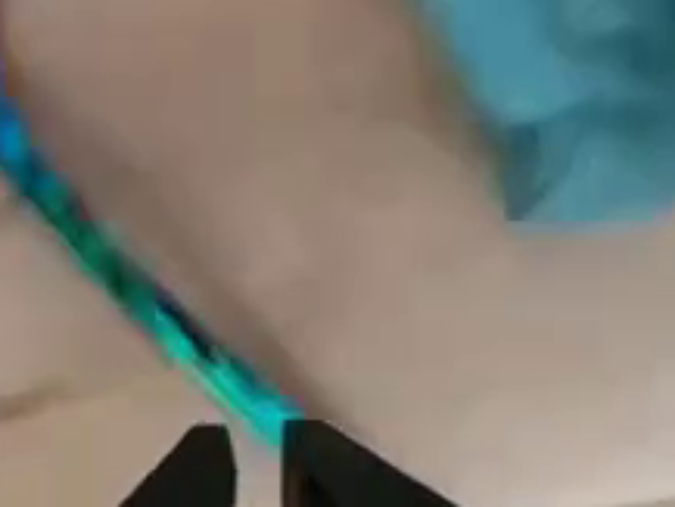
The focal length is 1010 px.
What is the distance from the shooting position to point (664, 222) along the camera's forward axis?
0.12 metres

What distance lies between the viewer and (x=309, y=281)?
0.13 metres

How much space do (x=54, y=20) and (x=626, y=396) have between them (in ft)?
0.28

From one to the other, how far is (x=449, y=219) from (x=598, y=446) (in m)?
0.04

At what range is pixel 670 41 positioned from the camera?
0.11 metres

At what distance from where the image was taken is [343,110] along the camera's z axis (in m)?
0.12

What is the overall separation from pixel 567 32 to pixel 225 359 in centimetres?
6.0

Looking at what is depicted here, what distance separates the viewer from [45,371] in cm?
14.0

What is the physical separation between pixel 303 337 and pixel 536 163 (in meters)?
0.04

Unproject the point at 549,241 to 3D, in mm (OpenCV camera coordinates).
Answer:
(24, -1, 125)

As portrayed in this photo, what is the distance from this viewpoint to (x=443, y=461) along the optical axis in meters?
0.14

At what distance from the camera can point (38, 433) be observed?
0.478 ft

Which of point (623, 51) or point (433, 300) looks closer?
point (623, 51)

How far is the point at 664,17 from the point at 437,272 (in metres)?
0.04

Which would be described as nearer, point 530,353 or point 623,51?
point 623,51

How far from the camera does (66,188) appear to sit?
125mm

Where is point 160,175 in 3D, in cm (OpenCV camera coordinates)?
(-2.2, -1.0, 12.3)

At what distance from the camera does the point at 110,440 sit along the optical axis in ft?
0.48

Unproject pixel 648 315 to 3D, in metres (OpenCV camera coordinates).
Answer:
(0.037, 0.008, 0.129)
